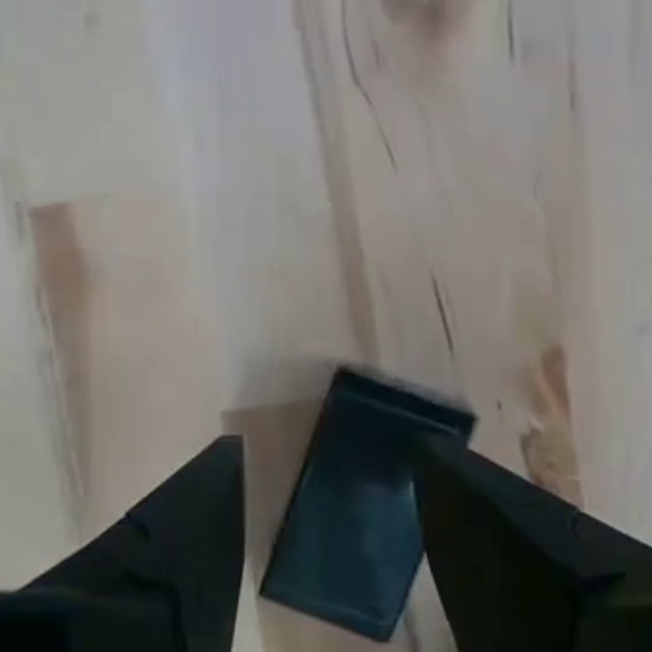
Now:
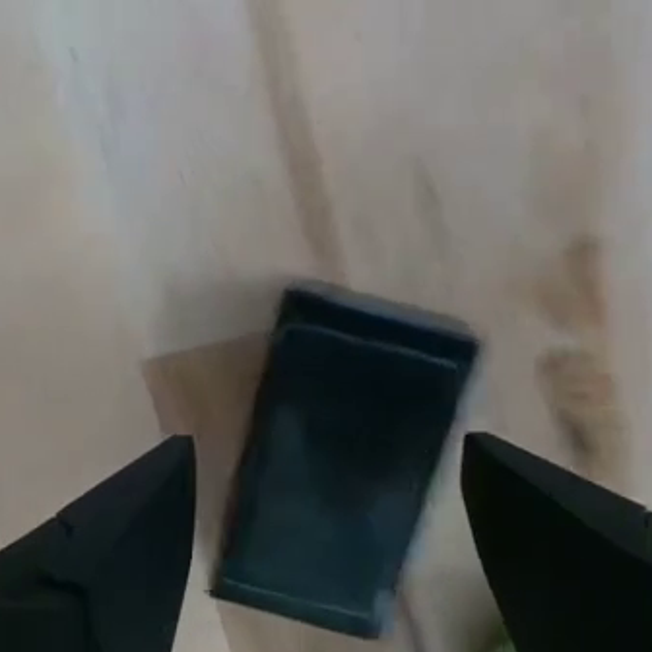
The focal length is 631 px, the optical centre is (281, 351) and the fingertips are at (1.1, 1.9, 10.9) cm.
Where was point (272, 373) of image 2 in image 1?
[321, 429]
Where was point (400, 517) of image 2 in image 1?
[408, 545]
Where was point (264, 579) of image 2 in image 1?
[301, 586]
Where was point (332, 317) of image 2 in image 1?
[369, 390]
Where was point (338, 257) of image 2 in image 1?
[375, 347]
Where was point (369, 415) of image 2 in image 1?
[391, 464]
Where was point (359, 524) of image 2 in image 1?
[376, 548]
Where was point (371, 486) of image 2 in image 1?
[388, 519]
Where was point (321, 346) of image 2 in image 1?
[360, 411]
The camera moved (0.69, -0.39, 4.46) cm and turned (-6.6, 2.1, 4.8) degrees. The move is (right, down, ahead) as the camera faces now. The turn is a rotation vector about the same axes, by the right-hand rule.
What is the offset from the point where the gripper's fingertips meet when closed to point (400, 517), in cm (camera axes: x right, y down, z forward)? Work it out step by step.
In image 1: (408, 545)
Lens distortion: small
Corrected for the turn = (408, 545) rotated by (6.6, -2.1, -4.8) degrees = (393, 457)
Parallax in y = 457 - 517 = -60 px
Pixels from centre = 457 - 351 = 106 px
Depth = (focal length * move down - pixels from centre * move ahead) / parallax = (631 * (-0.39) - 106 * 4.46) / (-60) = (-246.09 - 472.76) / (-60) = -718.85 / (-60) = 12.0 cm
Right of the camera = (x - centre x) * depth / focal length = (400 - 281) * 12.0 / 631 = 2.3 cm
Down from the camera = (y - centre y) * depth / focal length = (517 - 351) * 12.0 / 631 = 3.2 cm
Offset = (right, down, depth) - fingertips = (2.3, 3.2, 12.0) - (1.1, 1.9, 10.9) = (1.2, 1.3, 1.1) cm
Between the fingers? maybe
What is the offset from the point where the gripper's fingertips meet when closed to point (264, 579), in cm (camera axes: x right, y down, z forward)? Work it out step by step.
In image 1: (301, 586)
Lens distortion: small
Corrected for the turn = (301, 586) rotated by (6.6, -2.1, -4.8) degrees = (293, 505)
Parallax in y = 505 - 579 = -74 px
Pixels from centre = 505 - 351 = 154 px
Depth = (focal length * move down - pixels from centre * move ahead) / parallax = (631 * (-0.39) - 154 * 4.46) / (-74) = (-246.09 - 686.84) / (-74) = -932.93 / (-74) = 12.6 cm
Right of the camera = (x - centre x) * depth / focal length = (264 - 281) * 12.6 / 631 = -0.3 cm
Down from the camera = (y - centre y) * depth / focal length = (579 - 351) * 12.6 / 631 = 4.6 cm
Offset = (right, down, depth) - fingertips = (-0.3, 4.6, 12.6) - (1.1, 1.9, 10.9) = (-1.4, 2.7, 1.7) cm
Between the fingers? no
